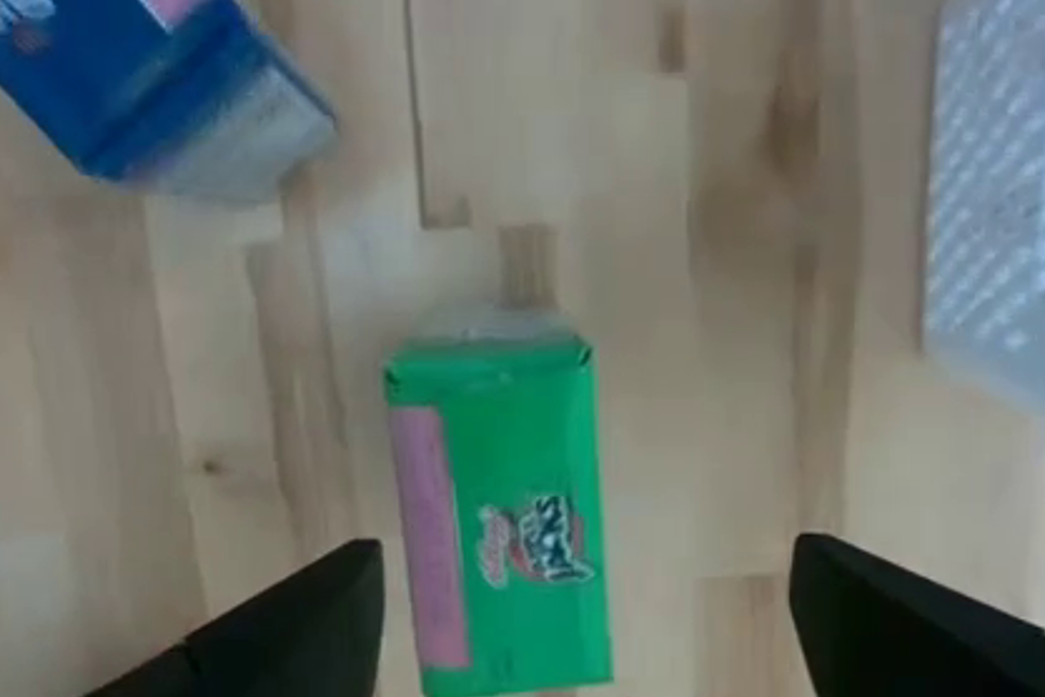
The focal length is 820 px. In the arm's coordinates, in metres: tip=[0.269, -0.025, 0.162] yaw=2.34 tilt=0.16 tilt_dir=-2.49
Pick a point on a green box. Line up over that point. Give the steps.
Green box: pixel (492, 384)
Going straight down, the gripper lands at: (579, 490)
Error right in the image ≈ -0.017 m
Error up in the image ≈ 0.020 m
Image right, in the arm's axes = (cos(yaw), sin(yaw)) = (cos(2.34), sin(2.34)) = (-0.696, 0.718)
Image up, in the arm's axes = (-sin(yaw), cos(yaw)) = (-0.718, -0.696)
Move = error right · image right + error up · image up = -0.017 · (-0.696, 0.718) + 0.020 · (-0.718, -0.696) = (-0.003, -0.026) m
Goal = tip + move = (0.269, -0.025) + (-0.003, -0.026) = (0.266, -0.051) m
Distance to move = √((-0.003)² + (-0.026)²) = 0.026 m
Lined up already (within 0.02 m)? 0.026 ≥ 0.02, so no
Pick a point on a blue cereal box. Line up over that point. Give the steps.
Blue cereal box: pixel (164, 91)
Going straight down, the gripper lands at: (579, 490)
Error right in the image ≈ -0.074 m
Error up in the image ≈ 0.072 m
Image right, in the arm's axes = (cos(yaw), sin(yaw)) = (cos(2.34), sin(2.34)) = (-0.696, 0.718)
Image up, in the arm's axes = (-sin(yaw), cos(yaw)) = (-0.718, -0.696)
Move = error right · image right + error up · image up = -0.074 · (-0.696, 0.718) + 0.072 · (-0.718, -0.696) = (0.000, -0.103) m
Goal = tip + move = (0.269, -0.025) + (0.000, -0.103) = (0.269, -0.128) m
Distance to move = √(0.000² + (-0.103)²) = 0.103 m
Lined up already (within 0.02 m)? 0.103 ≥ 0.02, so no
